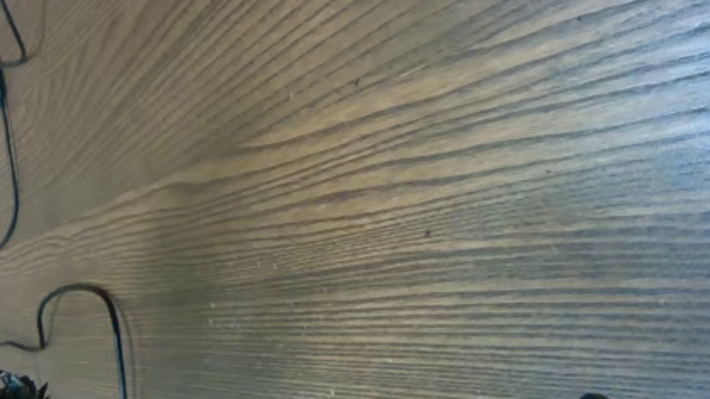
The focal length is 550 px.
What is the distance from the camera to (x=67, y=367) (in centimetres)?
47.6

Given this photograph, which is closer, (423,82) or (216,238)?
(423,82)

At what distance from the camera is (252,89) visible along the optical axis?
287mm

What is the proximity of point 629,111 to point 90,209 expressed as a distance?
1.244ft

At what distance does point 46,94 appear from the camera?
1.486 feet

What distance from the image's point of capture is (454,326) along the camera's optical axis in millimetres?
224

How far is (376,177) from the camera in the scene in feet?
0.794

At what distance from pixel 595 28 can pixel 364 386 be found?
17.4 centimetres

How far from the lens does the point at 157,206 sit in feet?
1.166

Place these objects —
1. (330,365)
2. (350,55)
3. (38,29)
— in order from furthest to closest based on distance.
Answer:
(38,29) → (330,365) → (350,55)

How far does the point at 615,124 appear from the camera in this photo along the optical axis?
18.2 cm

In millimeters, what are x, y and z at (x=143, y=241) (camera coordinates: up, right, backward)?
(-29, -147, -371)

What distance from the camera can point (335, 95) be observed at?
25.3 centimetres

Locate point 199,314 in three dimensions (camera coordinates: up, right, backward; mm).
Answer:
(-72, -98, -336)

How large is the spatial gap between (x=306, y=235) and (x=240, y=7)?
0.125m

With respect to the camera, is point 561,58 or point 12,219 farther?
point 12,219

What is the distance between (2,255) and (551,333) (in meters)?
0.578

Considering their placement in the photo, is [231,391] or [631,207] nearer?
[631,207]

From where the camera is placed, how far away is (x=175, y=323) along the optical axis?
13.95 inches

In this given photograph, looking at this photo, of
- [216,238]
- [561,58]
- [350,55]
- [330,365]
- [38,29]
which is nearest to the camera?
[561,58]

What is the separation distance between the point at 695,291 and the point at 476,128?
8.7 centimetres

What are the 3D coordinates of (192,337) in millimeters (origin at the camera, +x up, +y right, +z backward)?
(-88, -104, -343)

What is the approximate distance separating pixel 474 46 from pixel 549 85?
1.26 inches
